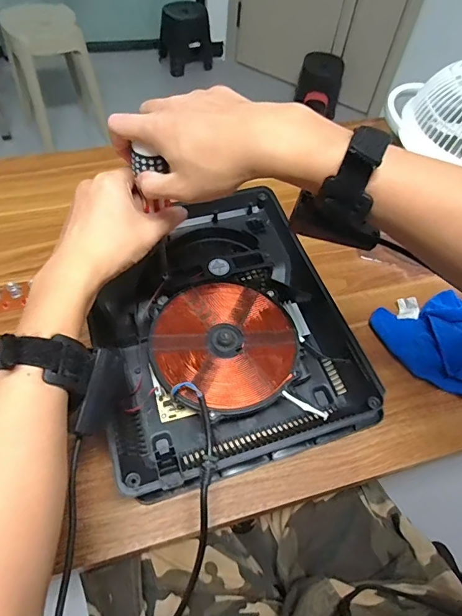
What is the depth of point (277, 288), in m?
0.467
